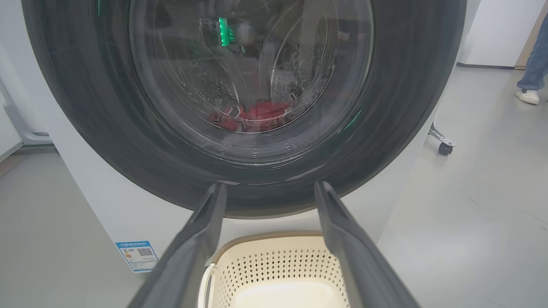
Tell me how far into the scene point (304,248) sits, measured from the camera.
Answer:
43.4 cm
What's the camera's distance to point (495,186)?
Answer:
79.4 cm
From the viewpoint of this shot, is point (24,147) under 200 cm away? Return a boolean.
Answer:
true
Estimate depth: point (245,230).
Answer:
42.6 cm
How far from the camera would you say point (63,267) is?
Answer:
48.9 cm
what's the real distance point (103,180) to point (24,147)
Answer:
93.6 cm
